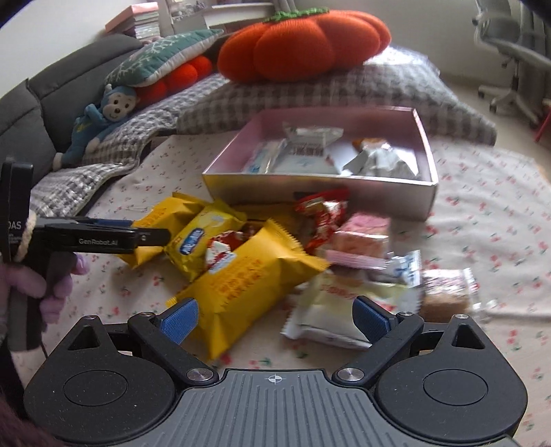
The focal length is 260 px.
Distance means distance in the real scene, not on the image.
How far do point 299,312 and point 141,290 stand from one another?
18.0 centimetres

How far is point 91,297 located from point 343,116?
449mm

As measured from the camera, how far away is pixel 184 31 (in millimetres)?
1086

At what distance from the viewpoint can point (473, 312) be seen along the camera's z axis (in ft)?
0.508

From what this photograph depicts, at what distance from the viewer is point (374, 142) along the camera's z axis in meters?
0.315

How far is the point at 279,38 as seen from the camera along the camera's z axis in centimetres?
33.7

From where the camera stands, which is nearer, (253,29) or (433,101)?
(433,101)

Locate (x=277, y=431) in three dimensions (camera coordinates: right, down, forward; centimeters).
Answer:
(0.0, 3.8, 4.0)

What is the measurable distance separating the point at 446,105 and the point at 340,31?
0.714 ft

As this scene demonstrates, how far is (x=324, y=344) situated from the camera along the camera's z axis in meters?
0.173

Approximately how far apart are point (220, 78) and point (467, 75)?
2.033 metres

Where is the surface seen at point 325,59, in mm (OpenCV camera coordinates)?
(81, -294, 345)

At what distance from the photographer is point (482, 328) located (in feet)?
0.475

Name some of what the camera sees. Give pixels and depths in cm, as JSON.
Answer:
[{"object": "pale cream wrapper", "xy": [331, 309], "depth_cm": 17.6}, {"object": "large yellow packet", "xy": [248, 285], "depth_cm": 17.5}]

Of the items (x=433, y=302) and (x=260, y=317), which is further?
(x=260, y=317)

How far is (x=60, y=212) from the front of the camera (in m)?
0.359

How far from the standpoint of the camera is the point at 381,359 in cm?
6.2

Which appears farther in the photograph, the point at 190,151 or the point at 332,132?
the point at 190,151
